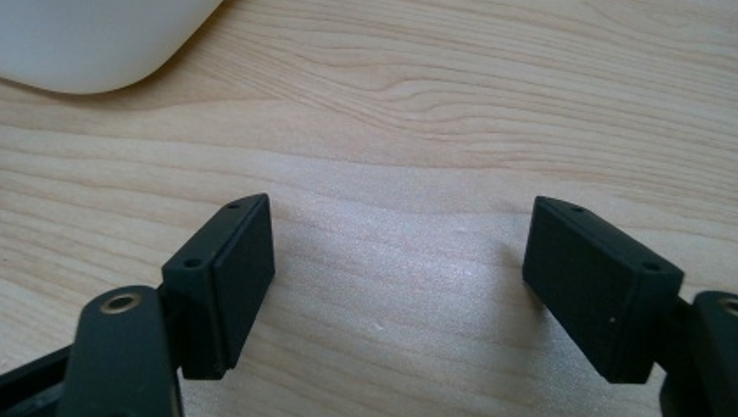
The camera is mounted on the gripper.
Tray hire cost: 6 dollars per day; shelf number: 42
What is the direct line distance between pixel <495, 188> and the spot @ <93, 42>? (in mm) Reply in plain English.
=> Close to 126 millimeters.
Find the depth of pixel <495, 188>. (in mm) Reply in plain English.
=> Looks like 118 millimeters.
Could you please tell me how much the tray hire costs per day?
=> 6 dollars
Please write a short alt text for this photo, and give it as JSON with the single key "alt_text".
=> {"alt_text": "Two black gripper fingers held open above a light wood-grain surface, with part of a smooth white object at the top left."}
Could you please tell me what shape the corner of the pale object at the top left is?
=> Rounded
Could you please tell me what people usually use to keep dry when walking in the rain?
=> An umbrella or a raincoat
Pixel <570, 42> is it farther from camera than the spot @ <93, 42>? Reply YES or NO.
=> YES
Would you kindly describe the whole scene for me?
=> The view looks down on a light surface with a wood-grain pattern. Two black gripper fingers reach in from the lower left and lower right, with nothing held between them. Part of a smooth, whitish object shows in the top left corner.
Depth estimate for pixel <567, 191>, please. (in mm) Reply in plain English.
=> Somewhere near 118 millimeters.
